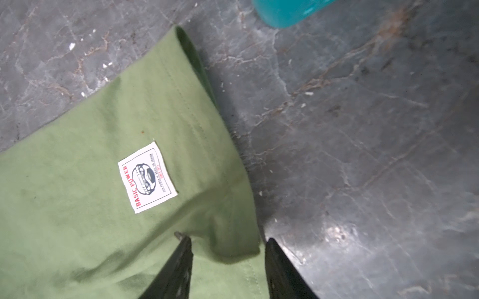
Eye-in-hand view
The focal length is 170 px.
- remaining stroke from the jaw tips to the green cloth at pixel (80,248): 3.3 cm
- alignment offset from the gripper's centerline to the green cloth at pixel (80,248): Left 12.9 cm, down 5.0 cm
